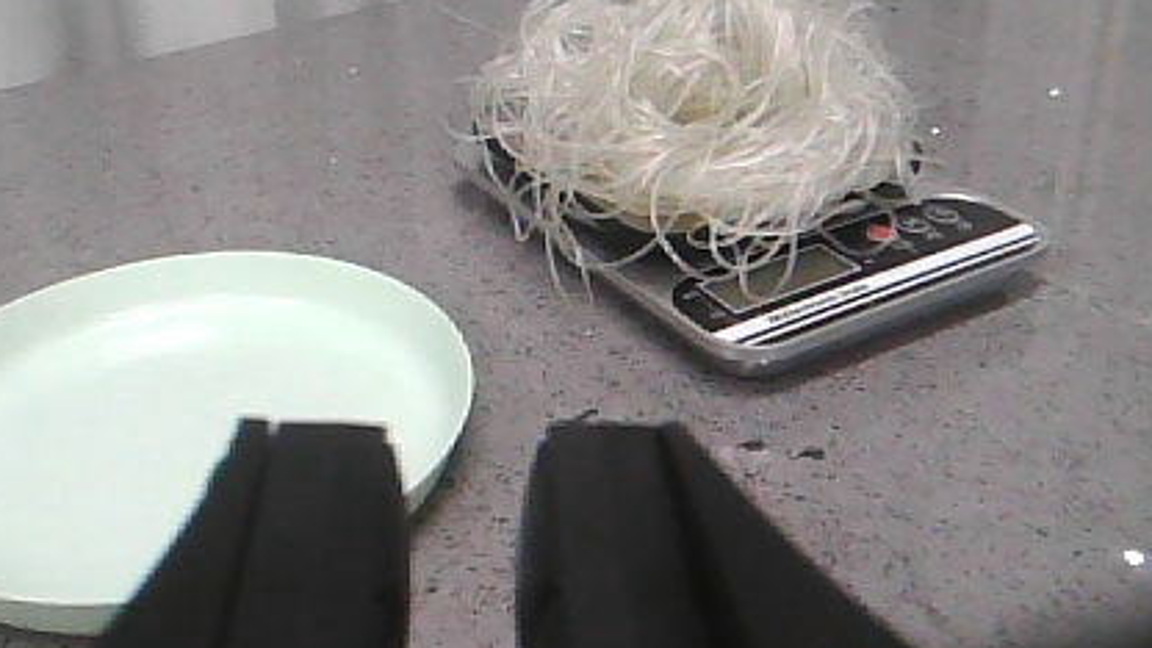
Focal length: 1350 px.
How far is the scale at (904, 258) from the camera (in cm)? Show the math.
True size: about 14.4 cm
Edges: (632, 302), (1037, 257)
Apparent size = sqrt((1037 - 632)^2 + (302 - 257)^2) = 407 px
Depth = focal length * true size / apparent size = 1350 * 14.4 / 407 = 47.8 cm
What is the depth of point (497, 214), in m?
0.571
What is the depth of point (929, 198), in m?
0.512
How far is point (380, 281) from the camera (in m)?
0.482
